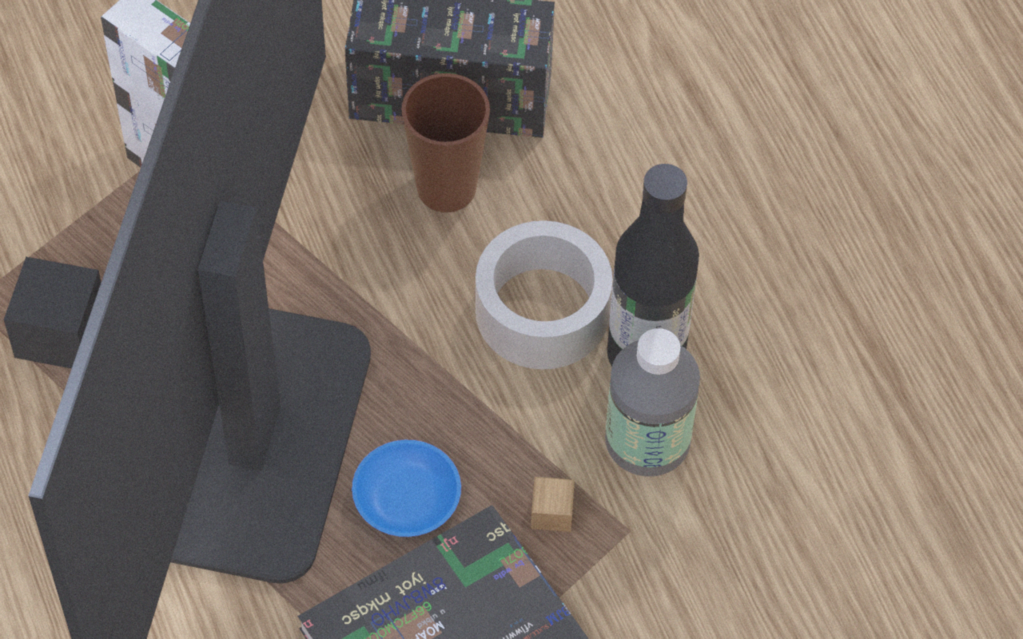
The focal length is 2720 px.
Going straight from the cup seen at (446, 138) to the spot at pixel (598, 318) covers 0.20 m.
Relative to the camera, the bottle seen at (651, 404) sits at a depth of 1.93 m.
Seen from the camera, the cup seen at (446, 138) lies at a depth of 2.12 m.
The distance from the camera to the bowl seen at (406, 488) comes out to 2.00 m.
